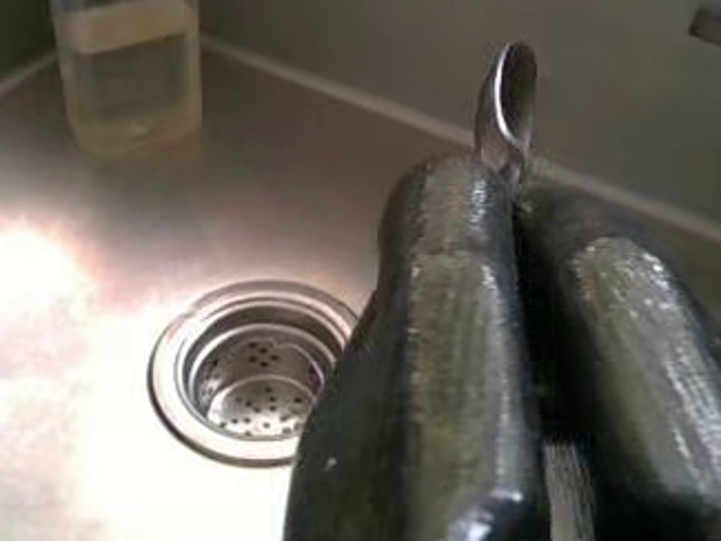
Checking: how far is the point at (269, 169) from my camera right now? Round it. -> approx. 54 cm
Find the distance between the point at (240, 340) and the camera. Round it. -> approx. 46 cm
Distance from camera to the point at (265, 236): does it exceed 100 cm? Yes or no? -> no
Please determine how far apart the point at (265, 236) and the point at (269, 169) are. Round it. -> approx. 5 cm
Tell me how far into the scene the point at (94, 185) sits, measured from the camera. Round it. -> approx. 52 cm
